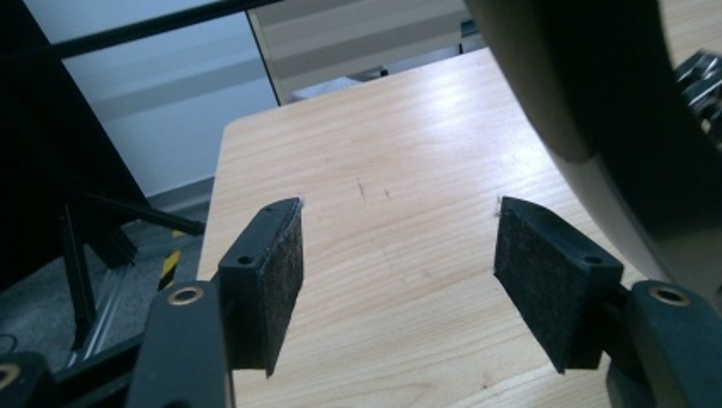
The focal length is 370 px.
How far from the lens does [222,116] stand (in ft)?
4.68

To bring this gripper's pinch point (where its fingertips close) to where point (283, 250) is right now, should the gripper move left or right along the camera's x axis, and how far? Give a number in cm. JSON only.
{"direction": "left", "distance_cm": 2.8}

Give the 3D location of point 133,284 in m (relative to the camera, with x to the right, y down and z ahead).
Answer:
(-0.776, 0.277, 1.245)

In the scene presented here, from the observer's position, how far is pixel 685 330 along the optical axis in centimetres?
5.6

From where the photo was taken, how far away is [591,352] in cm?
7.3

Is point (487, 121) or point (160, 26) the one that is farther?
point (160, 26)

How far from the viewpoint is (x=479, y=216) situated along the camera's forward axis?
0.28m

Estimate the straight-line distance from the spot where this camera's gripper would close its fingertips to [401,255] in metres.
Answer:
0.16

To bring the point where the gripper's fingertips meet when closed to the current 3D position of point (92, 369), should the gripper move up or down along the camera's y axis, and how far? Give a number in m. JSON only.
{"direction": "down", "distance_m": 0.020}

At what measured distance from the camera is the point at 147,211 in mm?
1288

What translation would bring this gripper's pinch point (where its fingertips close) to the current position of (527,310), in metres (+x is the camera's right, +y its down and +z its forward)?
(0.030, 0.018, -0.025)

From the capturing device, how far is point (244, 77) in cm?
137.7

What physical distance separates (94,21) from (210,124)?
46.2cm

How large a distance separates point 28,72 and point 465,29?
4.971 ft

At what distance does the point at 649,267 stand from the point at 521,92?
0.211 ft

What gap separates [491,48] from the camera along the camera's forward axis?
8.3 cm

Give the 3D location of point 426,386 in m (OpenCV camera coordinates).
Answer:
(0.033, 0.095, 0.190)

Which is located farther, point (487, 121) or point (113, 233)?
point (113, 233)

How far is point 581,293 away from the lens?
2.73 inches

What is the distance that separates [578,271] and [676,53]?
20.79 inches

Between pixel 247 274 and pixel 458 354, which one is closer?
pixel 247 274

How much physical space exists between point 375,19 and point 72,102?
42.18 inches

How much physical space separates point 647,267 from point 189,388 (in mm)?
119

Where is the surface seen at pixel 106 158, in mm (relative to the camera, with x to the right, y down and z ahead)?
(-850, -147, 1218)

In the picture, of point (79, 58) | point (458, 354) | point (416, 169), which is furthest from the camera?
point (79, 58)

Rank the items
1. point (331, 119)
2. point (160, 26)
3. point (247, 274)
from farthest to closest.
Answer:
point (160, 26) → point (331, 119) → point (247, 274)

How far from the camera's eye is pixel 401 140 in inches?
15.87
